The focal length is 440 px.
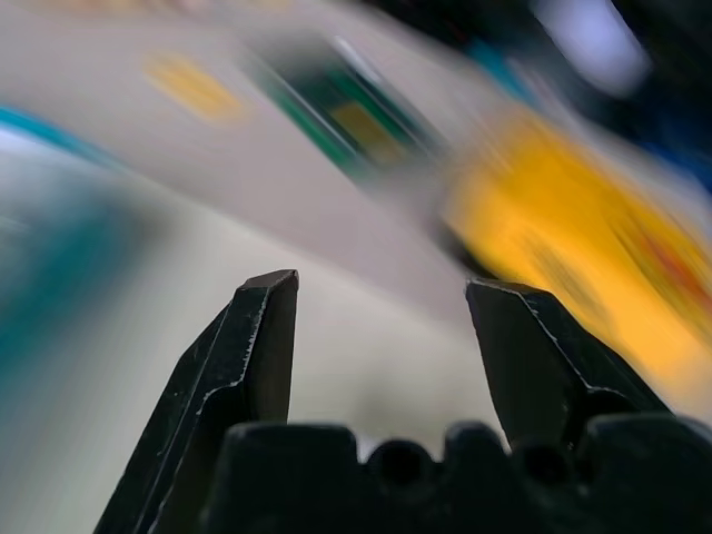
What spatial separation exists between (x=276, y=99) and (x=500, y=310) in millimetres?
310

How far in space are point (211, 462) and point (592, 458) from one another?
0.168 ft

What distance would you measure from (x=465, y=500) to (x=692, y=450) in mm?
31

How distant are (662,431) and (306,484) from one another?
4.8cm

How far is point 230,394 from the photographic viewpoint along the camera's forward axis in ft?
0.204

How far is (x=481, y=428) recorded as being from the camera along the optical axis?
0.061 m

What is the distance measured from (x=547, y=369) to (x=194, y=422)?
0.054 m

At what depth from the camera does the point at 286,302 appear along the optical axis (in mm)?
93

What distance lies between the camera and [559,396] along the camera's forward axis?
0.067 metres

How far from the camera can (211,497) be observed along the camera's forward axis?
52 mm

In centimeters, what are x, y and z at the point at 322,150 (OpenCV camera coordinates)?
(-2.1, -8.8, 33.3)

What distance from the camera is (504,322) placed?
87 millimetres

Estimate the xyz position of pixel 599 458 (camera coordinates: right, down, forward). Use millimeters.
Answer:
(32, 25, 56)

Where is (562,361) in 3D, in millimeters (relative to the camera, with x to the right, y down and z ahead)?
(32, 14, 67)

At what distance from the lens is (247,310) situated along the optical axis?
7.5 cm

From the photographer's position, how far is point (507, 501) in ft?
0.168

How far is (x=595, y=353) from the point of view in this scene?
68 mm

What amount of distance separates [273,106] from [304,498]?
1.098ft
